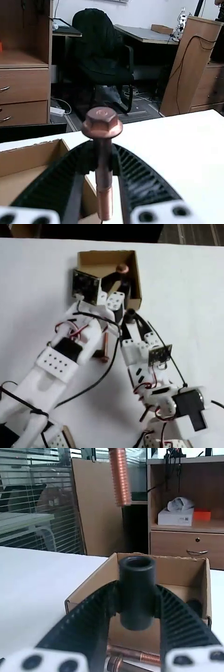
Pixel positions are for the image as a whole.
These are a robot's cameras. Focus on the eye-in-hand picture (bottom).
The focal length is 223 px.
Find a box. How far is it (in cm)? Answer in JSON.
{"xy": [184, 573], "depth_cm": 33.1}
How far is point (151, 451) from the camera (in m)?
1.657
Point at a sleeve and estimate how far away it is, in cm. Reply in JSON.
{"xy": [137, 590], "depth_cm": 11.3}
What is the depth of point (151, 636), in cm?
21.4
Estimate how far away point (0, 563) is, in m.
0.460
